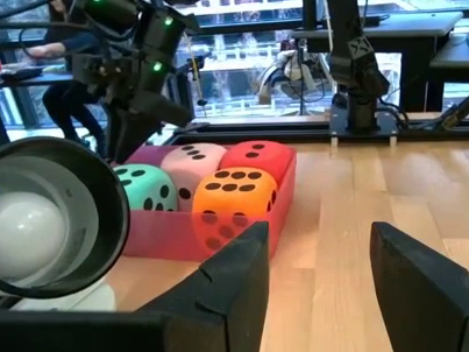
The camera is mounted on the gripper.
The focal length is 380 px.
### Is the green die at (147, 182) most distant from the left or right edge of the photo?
right

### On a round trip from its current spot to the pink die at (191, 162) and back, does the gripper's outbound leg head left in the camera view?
yes

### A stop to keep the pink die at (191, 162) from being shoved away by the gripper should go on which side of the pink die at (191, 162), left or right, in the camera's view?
left

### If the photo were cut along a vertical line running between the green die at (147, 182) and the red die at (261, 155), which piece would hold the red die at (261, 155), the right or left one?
right

